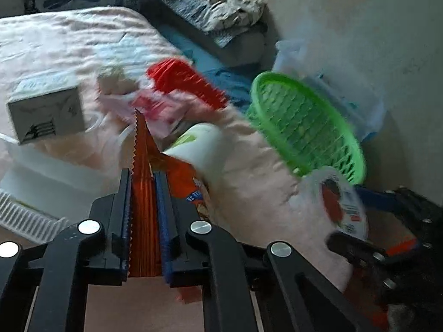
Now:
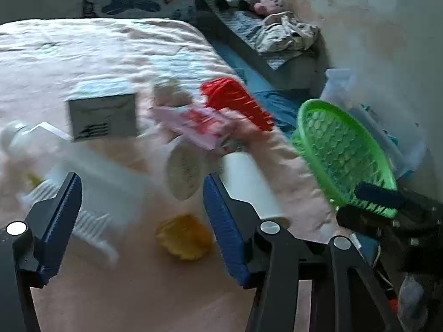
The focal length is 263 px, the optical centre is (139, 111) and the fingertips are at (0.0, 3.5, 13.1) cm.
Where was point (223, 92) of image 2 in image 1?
[170, 73]
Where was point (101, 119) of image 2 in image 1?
[45, 117]
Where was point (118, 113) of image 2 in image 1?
[61, 109]
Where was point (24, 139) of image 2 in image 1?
out of view
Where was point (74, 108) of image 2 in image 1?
[16, 110]
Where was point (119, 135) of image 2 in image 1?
[66, 132]
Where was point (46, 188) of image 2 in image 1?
out of view
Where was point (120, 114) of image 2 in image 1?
[63, 110]
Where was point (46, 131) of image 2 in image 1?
out of view
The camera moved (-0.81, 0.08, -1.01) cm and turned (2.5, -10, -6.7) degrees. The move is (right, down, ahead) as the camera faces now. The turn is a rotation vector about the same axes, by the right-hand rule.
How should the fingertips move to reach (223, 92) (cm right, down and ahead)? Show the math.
Match in image 1: (170, 73)
Lens distortion: small
Corrected for the turn = (170, 73) rotated by (-2.5, 10, 6.7) degrees = (221, 90)
Disparity in x = 221 − 223 = -2 px, too small to triangulate
Depth ≈ 32.6 cm
Right of the camera ≈ 10.7 cm
Down from the camera ≈ -2.5 cm
Offset = (right, down, depth) − fingertips = (10.7, -2.5, 32.6) − (0.0, 3.5, 13.1) = (10.7, -6.0, 19.5) cm
Would closing now pinch that exact spot? no
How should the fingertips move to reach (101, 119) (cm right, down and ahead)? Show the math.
Match in image 1: (45, 117)
Lens distortion: small
Corrected for the turn = (45, 117) rotated by (-2.5, 10, 6.7) degrees = (93, 120)
Disparity in x = 93 − 101 = -8 px, too small to triangulate
Depth ≈ 23.5 cm
Right of the camera ≈ -3.5 cm
Down from the camera ≈ 0.6 cm
Offset = (right, down, depth) − fingertips = (-3.5, 0.6, 23.5) − (0.0, 3.5, 13.1) = (-3.5, -2.9, 10.4) cm
Would closing now pinch that exact spot? no
